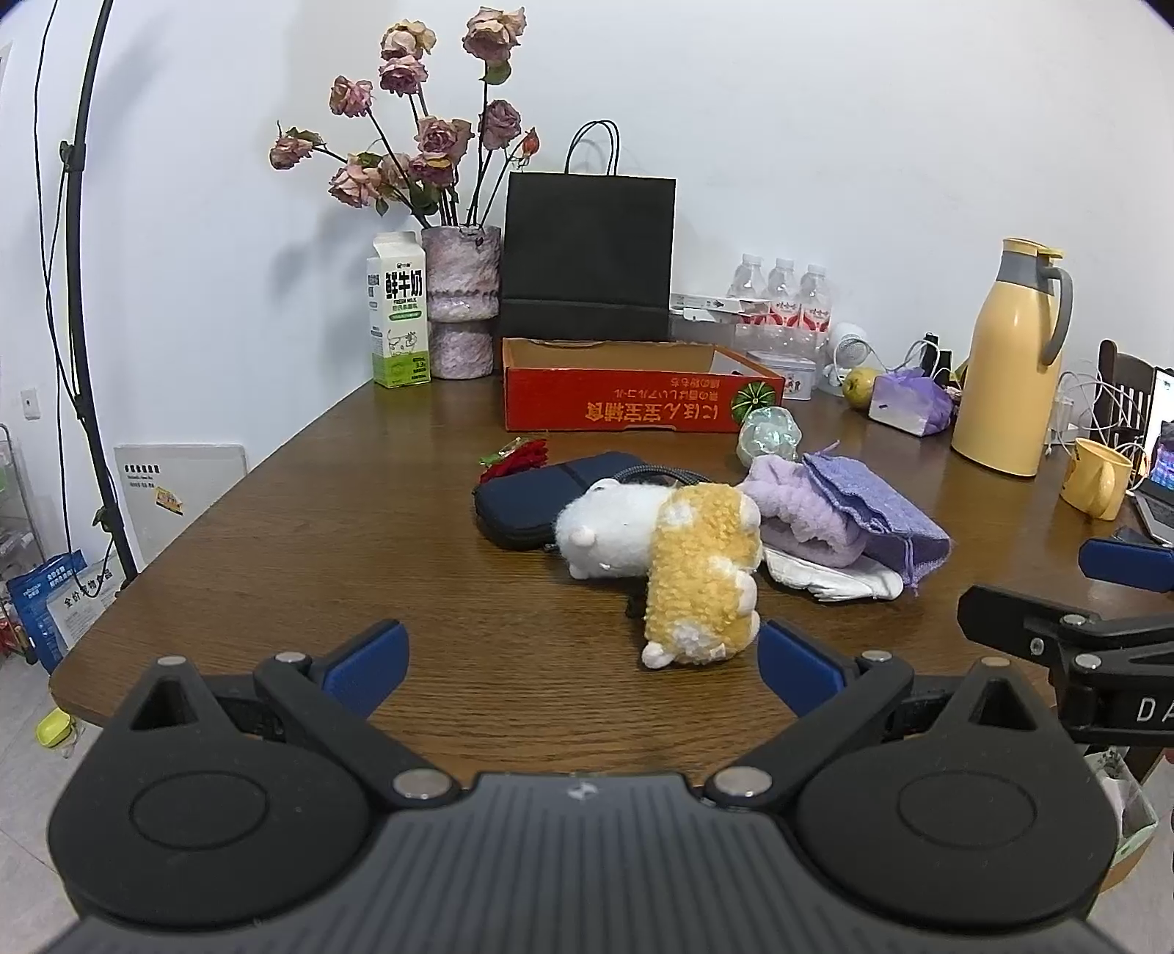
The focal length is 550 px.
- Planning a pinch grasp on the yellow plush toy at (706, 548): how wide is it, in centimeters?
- 5.4cm
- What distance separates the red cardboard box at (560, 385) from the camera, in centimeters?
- 58.1cm
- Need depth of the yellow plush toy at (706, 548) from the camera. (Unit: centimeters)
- 27.0cm
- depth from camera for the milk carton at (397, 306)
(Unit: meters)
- 0.739m
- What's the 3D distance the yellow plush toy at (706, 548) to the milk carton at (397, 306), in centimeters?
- 64.9cm
